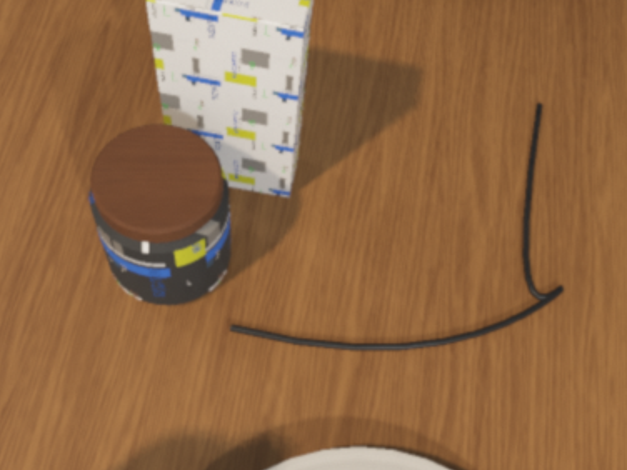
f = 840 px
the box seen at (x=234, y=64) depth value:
50.9 centimetres.
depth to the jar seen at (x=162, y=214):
50.0 centimetres.
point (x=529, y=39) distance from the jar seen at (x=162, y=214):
38.8 centimetres.
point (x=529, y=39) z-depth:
72.5 centimetres.
